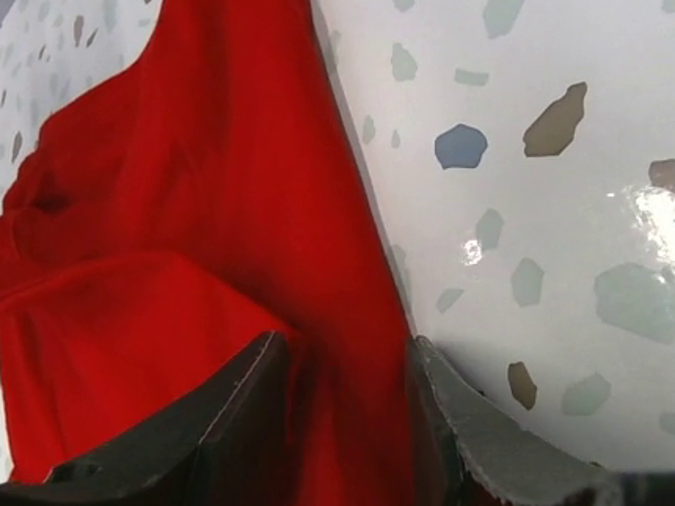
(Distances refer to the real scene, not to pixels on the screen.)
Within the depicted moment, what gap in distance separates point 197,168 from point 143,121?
0.126ft

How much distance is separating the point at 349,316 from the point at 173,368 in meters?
0.072

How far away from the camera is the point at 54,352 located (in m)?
0.288

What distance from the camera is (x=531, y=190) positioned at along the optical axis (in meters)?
0.138

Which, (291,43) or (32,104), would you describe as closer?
(291,43)

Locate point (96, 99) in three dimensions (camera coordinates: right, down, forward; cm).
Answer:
(-11.0, -7.0, 28.6)

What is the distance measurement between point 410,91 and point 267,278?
0.221ft

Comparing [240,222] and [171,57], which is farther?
[171,57]

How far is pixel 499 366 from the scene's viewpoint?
13.7cm

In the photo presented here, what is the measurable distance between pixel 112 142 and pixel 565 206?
212mm

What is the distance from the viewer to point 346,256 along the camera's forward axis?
0.163m

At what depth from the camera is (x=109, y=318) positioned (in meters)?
0.224

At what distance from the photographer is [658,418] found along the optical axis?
0.112 metres

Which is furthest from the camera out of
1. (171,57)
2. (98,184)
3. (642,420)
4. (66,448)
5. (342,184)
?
(98,184)

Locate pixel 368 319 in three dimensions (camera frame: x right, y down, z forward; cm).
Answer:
(0.8, 1.7, 15.6)

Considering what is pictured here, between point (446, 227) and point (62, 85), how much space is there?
28.1 centimetres

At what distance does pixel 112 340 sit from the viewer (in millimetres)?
222

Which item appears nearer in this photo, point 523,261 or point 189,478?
point 189,478

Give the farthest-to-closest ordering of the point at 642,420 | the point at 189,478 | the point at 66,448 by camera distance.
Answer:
the point at 66,448
the point at 642,420
the point at 189,478

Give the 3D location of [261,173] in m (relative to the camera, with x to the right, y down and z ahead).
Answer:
(-0.023, -0.024, 0.191)

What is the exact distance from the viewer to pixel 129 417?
0.212 metres

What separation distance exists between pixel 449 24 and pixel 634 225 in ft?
0.249

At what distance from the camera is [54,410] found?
27.6cm
